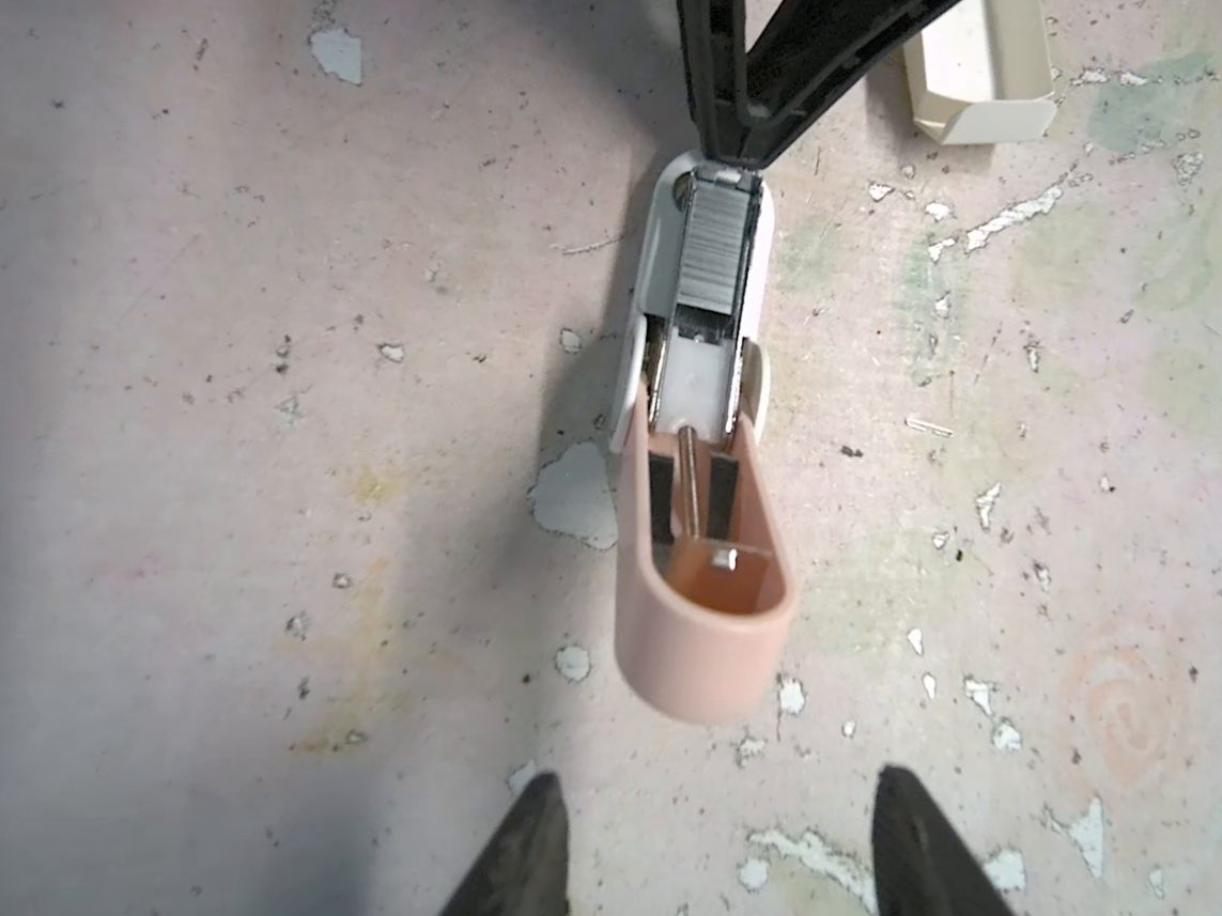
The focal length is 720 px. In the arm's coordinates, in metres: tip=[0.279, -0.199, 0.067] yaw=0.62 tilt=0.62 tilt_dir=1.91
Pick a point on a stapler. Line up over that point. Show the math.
Stapler: pixel (656, 244)
Going straight down, the gripper lands at: (655, 685)
Offset right in the image ≈ -0.002 m
Offset up in the image ≈ 0.087 m
Image right, in the arm's axes = (cos(yaw), sin(yaw)) = (cos(0.62), sin(0.62)) = (0.814, 0.581)
Image up, in the arm's axes = (-sin(yaw), cos(yaw)) = (-0.581, 0.814)
Move = offset right × image right + offset up × image up = -0.002 × (0.814, 0.581) + 0.087 × (-0.581, 0.814) = (-0.052, 0.070) m
Target = tip + move = (0.279, -0.199) + (-0.052, 0.070) = (0.227, -0.129) m
Length of the move = √((-0.052)² + 0.070²) = 0.087 m
Already lined up (within 0.02 m)? 0.087 ≥ 0.02, so no
